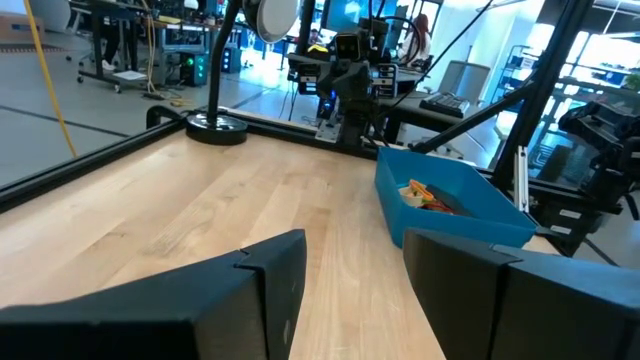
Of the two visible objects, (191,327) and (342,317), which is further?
(342,317)

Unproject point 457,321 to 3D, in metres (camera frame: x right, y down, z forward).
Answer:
(0.032, 0.033, 0.077)

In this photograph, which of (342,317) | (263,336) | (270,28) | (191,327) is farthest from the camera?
(270,28)

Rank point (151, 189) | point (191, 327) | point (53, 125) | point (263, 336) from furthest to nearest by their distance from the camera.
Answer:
1. point (53, 125)
2. point (151, 189)
3. point (263, 336)
4. point (191, 327)

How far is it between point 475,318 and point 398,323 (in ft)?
0.887

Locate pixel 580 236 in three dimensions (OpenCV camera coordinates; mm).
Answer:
(606, 124, 753)

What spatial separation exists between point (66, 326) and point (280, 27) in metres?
0.652

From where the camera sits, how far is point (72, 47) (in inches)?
178.21

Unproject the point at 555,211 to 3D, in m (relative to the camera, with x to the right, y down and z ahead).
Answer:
(0.538, 0.065, 0.741)

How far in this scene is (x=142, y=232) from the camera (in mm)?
361

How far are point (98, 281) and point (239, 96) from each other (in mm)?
4190

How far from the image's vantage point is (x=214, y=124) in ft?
2.191

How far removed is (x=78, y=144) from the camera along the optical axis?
8.005 ft

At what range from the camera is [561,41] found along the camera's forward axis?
620 millimetres

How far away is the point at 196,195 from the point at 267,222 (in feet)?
0.373

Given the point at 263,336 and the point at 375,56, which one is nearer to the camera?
the point at 263,336

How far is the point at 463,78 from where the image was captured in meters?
3.388

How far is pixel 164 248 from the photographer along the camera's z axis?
0.345 metres

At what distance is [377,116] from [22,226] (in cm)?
63.5

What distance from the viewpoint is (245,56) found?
516.5 centimetres

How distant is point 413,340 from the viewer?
0.299 m

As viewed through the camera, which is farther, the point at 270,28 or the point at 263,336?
the point at 270,28

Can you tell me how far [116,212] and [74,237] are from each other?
2.22 inches
